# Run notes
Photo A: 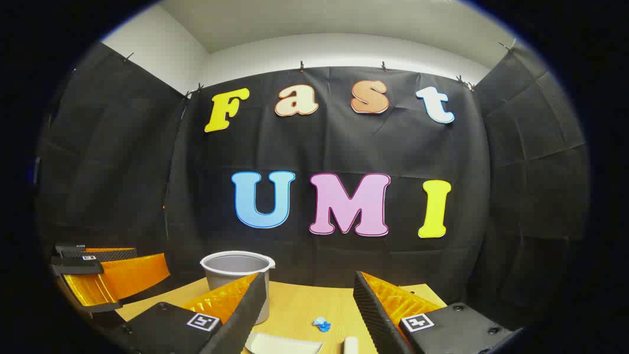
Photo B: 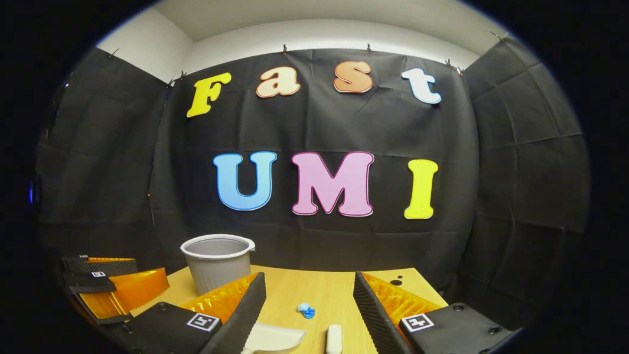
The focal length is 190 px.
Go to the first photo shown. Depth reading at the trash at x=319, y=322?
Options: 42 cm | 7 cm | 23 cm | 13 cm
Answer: 42 cm
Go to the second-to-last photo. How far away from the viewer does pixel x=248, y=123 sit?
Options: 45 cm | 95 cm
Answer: 95 cm
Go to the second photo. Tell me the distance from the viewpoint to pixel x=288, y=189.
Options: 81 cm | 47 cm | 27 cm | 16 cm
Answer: 81 cm
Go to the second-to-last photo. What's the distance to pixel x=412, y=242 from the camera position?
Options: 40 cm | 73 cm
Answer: 73 cm
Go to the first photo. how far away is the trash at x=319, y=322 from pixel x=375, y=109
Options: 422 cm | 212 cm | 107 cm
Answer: 107 cm
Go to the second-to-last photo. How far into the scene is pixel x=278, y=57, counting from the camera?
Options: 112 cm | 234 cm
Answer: 112 cm
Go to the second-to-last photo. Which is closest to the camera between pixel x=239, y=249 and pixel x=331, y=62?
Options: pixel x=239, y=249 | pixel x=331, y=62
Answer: pixel x=239, y=249
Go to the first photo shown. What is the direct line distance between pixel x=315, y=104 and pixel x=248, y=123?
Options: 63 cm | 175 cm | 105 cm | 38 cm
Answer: 38 cm
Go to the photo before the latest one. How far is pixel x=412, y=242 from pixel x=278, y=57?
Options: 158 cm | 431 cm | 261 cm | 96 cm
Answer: 158 cm
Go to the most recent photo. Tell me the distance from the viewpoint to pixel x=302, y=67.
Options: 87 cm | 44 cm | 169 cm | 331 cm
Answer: 87 cm
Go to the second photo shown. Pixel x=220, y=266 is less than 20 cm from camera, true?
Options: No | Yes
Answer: No
